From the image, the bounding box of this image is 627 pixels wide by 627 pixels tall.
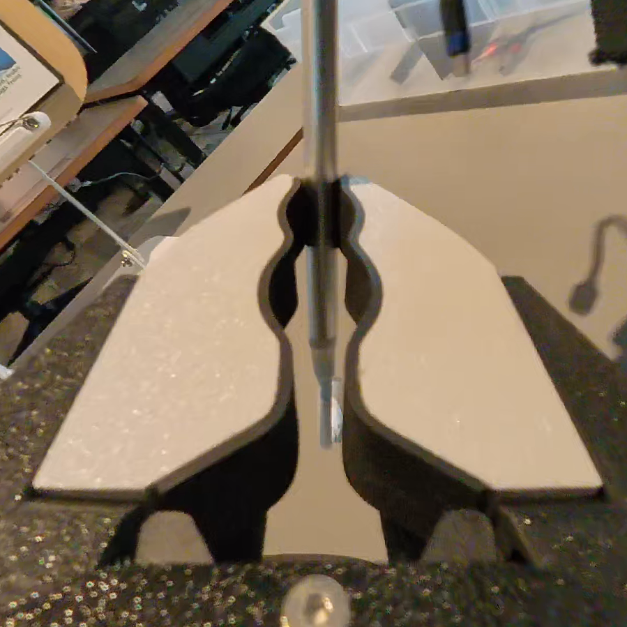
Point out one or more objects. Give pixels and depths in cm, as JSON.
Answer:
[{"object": "slim hub", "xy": [319, 27], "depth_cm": 10.2}]

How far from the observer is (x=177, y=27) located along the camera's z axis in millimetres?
1737

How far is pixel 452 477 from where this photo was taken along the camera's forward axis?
67mm

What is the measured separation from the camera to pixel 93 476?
68 mm

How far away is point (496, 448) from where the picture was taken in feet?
0.228

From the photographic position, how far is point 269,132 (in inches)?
22.78

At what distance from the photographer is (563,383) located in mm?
77

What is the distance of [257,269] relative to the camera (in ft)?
0.312

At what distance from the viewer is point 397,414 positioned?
0.073 metres
